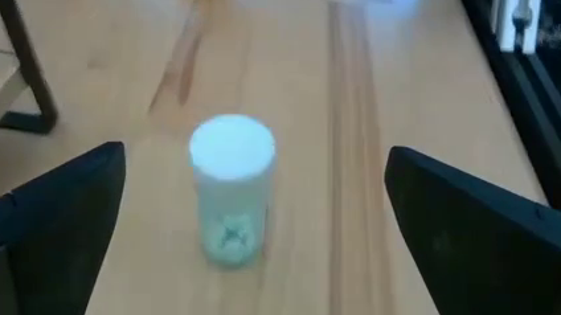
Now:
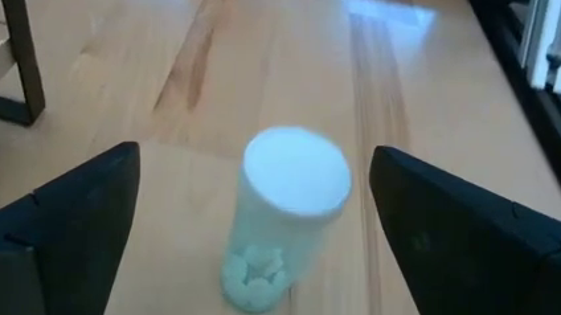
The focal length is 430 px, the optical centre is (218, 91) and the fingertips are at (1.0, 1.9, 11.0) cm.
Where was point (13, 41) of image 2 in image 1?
[23, 68]
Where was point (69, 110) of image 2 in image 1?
[79, 118]
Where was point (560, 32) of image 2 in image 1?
out of view
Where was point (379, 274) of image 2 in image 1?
[340, 228]
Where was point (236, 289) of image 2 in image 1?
[217, 250]
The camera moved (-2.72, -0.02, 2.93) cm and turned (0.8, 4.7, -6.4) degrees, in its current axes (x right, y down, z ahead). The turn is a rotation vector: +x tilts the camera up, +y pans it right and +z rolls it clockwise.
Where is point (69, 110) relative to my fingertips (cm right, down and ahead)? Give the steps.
Same point in image 1: (79, 118)
Lens distortion: small
With the camera's turn undone = (79, 118) rotated by (-0.8, -4.7, 6.4) degrees = (36, 107)
Parallax in x = 36 − 69 = -33 px
Pixels from centre = 36 − 218 = -182 px
Depth = (focal length × move right − pixels from centre × move ahead) / parallax = (430 × (-2.72) − (-182) × 2.93) / (-33) = (-1169.6 − (-533.26)) / (-33) = -636.34 / (-33) = 19.3 cm
Right of the camera = (x − centre x) × depth / focal length = (69 − 218) × 19.3 / 430 = -6.7 cm
Down from the camera = (y − centre y) × depth / focal length = (110 − 91) × 19.3 / 430 = 0.9 cm
From the fingertips = (right, down, depth) − fingertips = (-6.7, 0.9, 19.3) − (1.0, 1.9, 11.0) = (-7.7, -1.0, 8.3) cm
Would the fingertips close on that exact spot? no
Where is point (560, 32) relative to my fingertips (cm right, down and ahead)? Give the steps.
Same point in image 1: out of view, so can't triangulate
Depth by eye ≈ 24.7 cm
Right of the camera ≈ 20.0 cm
Down from the camera ≈ -3.4 cm
From the fingertips = (right, down, depth) − fingertips = (20.0, -3.4, 24.7) − (1.0, 1.9, 11.0) = (19.0, -5.3, 13.7) cm
Would the fingertips close on that exact spot? no
